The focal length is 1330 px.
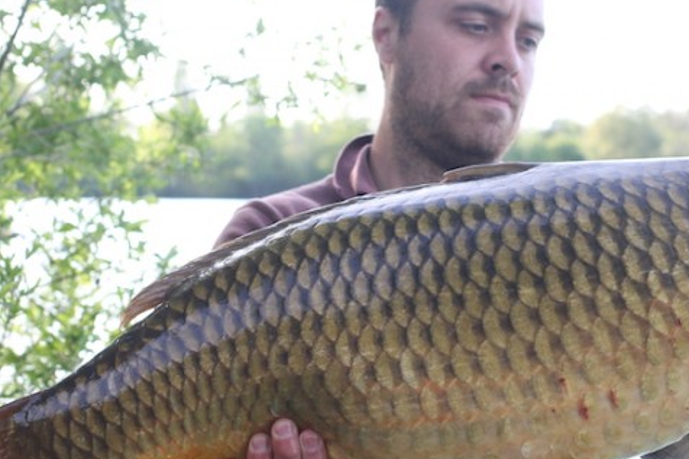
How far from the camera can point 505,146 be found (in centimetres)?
263

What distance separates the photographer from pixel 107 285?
390cm

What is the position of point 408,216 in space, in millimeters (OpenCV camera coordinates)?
(83, -17, 1716)

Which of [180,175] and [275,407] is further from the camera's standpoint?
[180,175]

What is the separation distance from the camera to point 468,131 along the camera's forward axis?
2551 mm

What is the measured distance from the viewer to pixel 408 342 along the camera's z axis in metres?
1.64

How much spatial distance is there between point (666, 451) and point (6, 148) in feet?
7.09

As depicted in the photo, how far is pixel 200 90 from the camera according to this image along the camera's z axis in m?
4.09

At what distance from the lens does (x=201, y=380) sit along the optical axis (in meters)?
1.74

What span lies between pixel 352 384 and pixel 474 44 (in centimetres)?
110

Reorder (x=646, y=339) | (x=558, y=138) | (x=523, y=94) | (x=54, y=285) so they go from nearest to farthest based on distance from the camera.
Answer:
(x=646, y=339)
(x=523, y=94)
(x=54, y=285)
(x=558, y=138)

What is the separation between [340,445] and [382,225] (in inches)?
11.4

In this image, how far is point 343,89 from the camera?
400cm

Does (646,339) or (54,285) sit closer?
(646,339)

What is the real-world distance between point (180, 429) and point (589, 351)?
54 cm

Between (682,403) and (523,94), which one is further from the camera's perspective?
(523,94)

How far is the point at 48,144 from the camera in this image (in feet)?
12.4

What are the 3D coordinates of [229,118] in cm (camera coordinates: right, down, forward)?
(-36, -35, 416)

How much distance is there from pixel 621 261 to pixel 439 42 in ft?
3.58

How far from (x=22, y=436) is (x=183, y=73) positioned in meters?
2.42

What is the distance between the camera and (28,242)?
12.1 ft

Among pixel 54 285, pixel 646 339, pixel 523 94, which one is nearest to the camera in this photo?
pixel 646 339

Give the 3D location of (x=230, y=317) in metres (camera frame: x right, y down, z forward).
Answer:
(-0.15, 0.11, 1.74)
